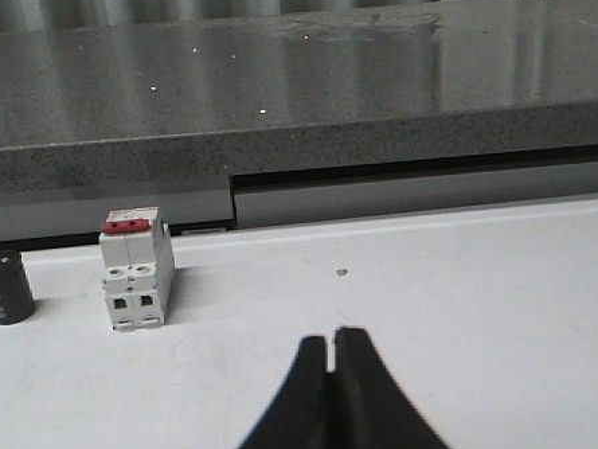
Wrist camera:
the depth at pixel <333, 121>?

Along the camera's viewing axis, pixel <333, 121> is 0.546m out.

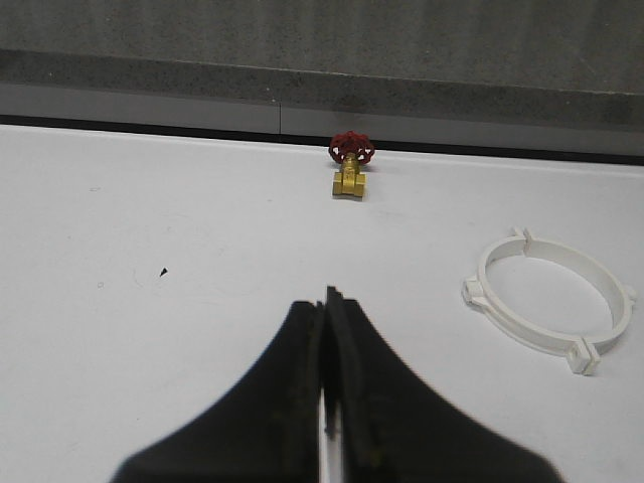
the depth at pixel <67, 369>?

Along the camera's viewing axis, pixel <67, 369> is 0.364m out.

